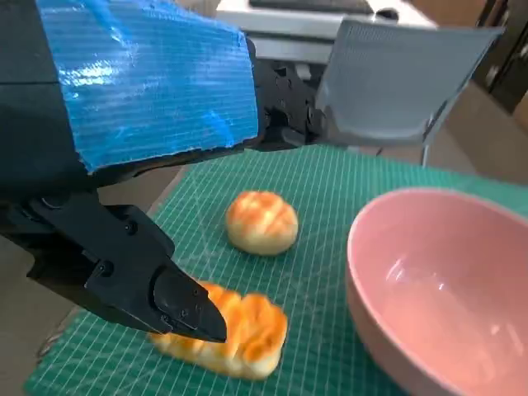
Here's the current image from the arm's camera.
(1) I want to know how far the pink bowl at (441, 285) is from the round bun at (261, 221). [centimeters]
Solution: 19.0 centimeters
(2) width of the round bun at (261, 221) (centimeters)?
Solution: 7.7 centimeters
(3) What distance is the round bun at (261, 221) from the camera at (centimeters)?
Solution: 32.5 centimeters
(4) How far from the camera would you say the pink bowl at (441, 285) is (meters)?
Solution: 0.320 meters
